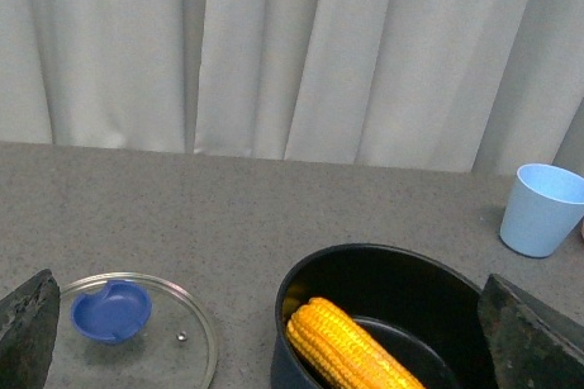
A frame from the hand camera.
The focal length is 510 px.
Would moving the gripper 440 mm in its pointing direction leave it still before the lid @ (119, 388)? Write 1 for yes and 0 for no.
0
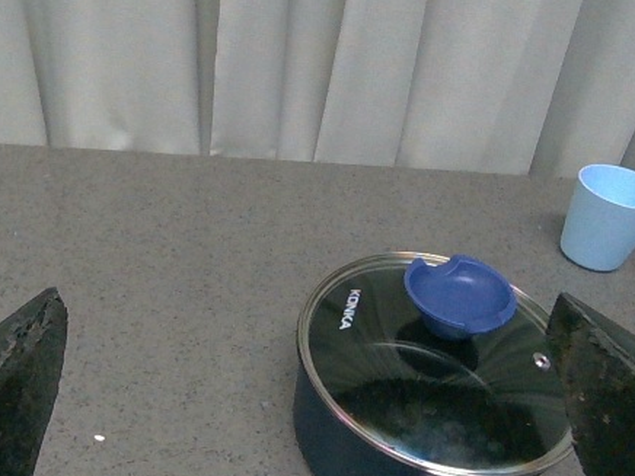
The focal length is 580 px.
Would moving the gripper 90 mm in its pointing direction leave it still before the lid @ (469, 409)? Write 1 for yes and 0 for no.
1
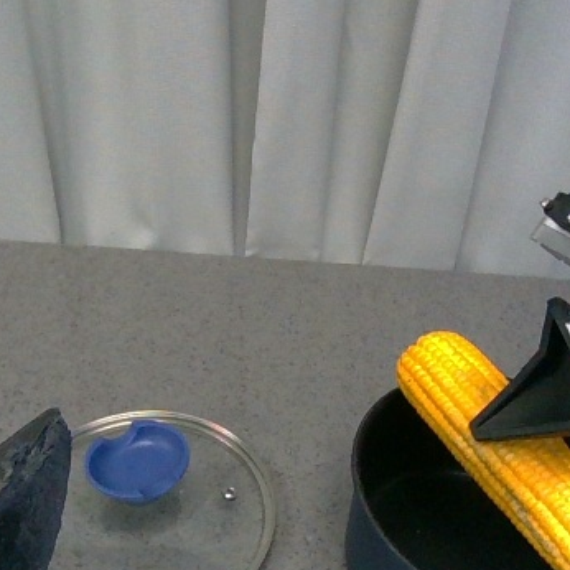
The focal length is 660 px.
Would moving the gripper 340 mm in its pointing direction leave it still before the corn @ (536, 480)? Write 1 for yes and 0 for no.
0
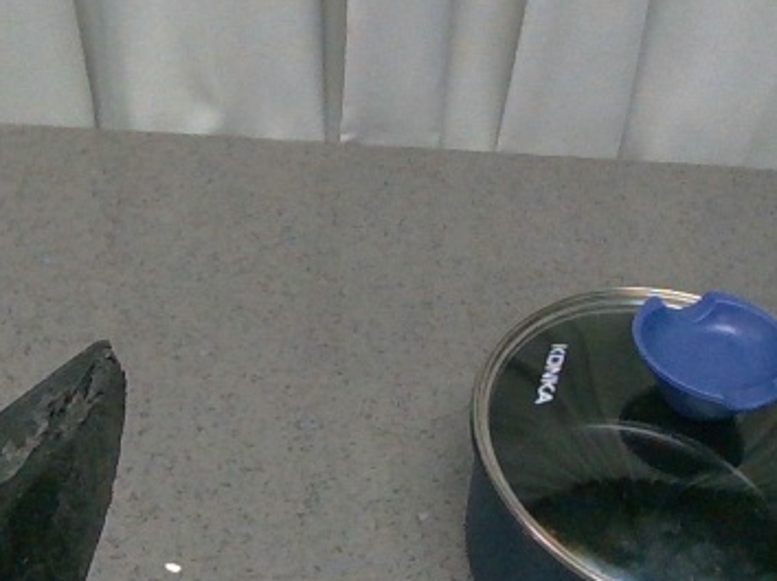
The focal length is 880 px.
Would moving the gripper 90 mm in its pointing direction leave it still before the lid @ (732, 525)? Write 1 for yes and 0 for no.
1
